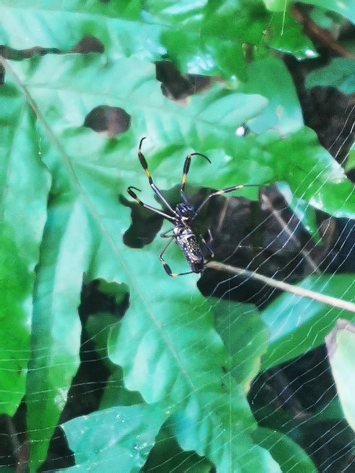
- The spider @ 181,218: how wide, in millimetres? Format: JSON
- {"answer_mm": 53}
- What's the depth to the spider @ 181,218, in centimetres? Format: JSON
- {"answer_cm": 32.5}
